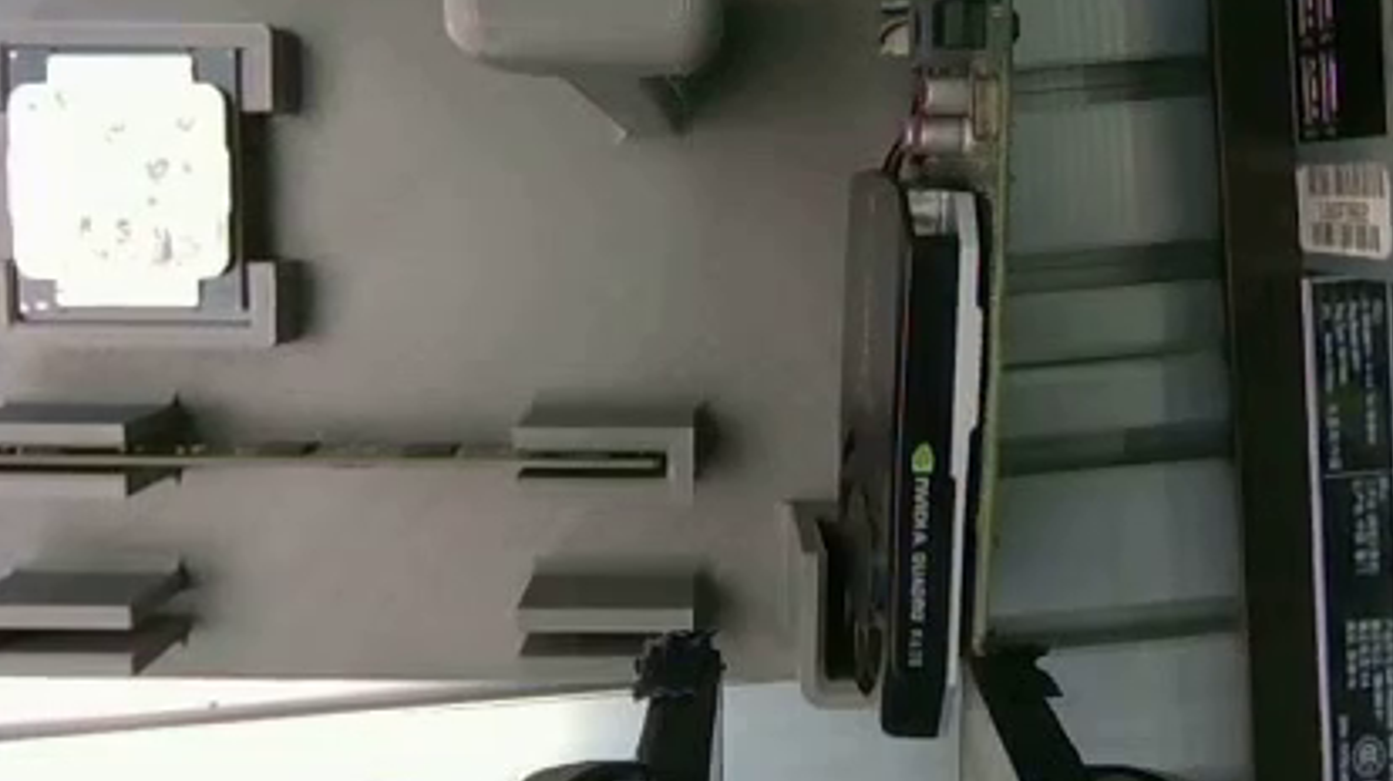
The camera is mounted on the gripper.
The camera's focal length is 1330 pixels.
Q1. In photo terms, if a rope tied to the white label seen at (1347, 203) is pulled rightwards, does the white label seen at (1347, 203) move away from the centre or toward the centre?
A1. Away from the centre

Q2. Suppose the white label seen at (1347, 203) was accidentally set down in the square silver processor chip seen at (119, 163)'s spot. To return it, should it go right or left in this view?
A2. Right

